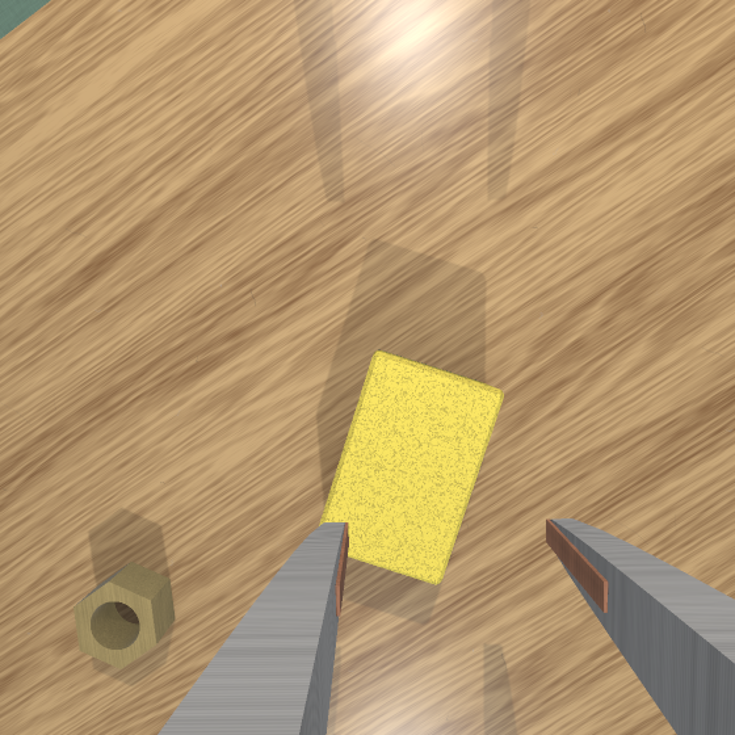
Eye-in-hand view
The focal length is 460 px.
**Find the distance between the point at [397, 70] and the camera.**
The point at [397, 70] sits about 22.2 cm away.

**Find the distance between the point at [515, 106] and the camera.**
The point at [515, 106] sits about 22.1 cm away.

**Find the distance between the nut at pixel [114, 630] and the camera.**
The nut at pixel [114, 630] sits about 23.3 cm away.

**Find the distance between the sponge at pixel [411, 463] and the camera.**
The sponge at pixel [411, 463] sits about 19.6 cm away.

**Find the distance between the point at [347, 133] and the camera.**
The point at [347, 133] sits about 22.4 cm away.

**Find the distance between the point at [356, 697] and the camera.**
The point at [356, 697] sits about 24.1 cm away.

